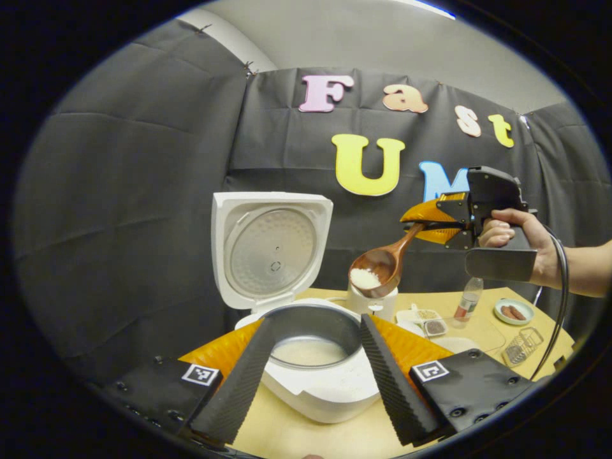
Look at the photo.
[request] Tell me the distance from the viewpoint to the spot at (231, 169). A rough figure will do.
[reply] 37 inches
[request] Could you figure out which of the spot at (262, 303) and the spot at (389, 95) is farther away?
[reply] The spot at (389, 95)
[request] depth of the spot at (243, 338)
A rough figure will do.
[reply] 4 inches
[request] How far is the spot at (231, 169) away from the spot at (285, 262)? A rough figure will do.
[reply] 29 inches
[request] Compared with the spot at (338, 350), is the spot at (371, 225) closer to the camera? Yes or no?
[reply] No
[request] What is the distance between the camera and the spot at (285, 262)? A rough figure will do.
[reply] 17 inches
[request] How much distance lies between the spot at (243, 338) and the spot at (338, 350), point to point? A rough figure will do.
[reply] 16 inches
